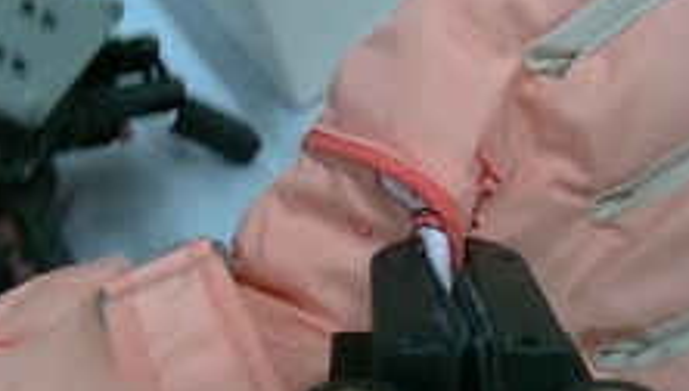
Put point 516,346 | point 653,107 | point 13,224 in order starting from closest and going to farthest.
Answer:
point 516,346, point 653,107, point 13,224

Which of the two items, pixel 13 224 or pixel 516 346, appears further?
pixel 13 224

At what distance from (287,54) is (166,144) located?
3.25 inches

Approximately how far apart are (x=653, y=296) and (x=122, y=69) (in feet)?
0.858

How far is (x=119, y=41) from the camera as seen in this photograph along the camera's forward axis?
311 millimetres

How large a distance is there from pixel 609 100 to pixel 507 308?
5.0 centimetres

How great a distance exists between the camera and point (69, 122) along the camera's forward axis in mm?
280

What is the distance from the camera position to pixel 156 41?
1.033 feet

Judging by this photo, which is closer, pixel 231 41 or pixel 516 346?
pixel 516 346

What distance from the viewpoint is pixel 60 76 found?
0.234 metres

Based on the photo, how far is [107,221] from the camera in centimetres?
33.7

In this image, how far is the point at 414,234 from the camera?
11.5 cm

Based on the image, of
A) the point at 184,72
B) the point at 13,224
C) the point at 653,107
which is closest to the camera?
the point at 653,107

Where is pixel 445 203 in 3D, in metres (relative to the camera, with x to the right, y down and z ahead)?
(0.016, 0.001, 0.107)

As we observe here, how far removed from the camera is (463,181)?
4.48 inches

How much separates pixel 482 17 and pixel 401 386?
0.073 metres

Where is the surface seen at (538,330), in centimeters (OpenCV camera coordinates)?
(2.3, 1.6, 7.9)

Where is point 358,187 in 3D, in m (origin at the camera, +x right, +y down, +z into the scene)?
(0.003, -0.001, 0.121)

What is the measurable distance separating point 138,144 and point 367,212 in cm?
26.7

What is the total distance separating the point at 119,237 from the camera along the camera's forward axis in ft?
1.083

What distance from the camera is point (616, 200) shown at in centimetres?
12.1
